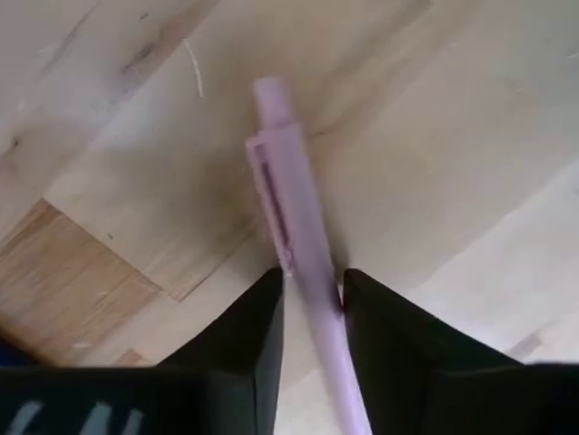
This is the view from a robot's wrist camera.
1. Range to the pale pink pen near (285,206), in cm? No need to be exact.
roughly 10 cm
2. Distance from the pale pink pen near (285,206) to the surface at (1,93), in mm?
roughly 69 mm
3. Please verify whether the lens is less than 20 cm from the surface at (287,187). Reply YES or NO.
YES
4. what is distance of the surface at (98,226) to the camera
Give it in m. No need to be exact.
roughly 0.10 m
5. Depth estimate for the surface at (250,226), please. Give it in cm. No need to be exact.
roughly 10 cm
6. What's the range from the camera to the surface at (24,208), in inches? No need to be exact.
roughly 4 in
